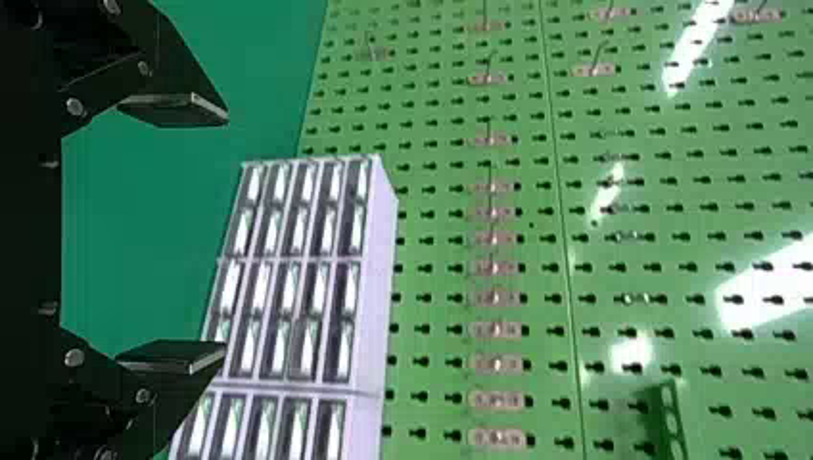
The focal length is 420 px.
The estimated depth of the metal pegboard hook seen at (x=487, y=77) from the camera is 32.4 in.
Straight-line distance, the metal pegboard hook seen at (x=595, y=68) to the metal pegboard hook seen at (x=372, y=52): 18.1 in.
